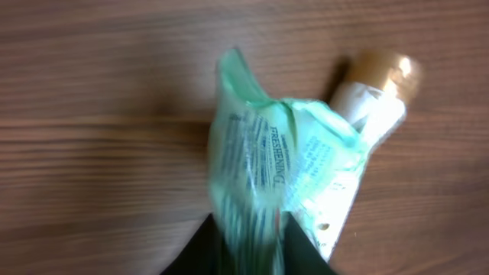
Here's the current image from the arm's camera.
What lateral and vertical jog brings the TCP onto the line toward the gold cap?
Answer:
right by 0.093 metres / up by 0.042 metres
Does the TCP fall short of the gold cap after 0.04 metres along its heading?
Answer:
yep
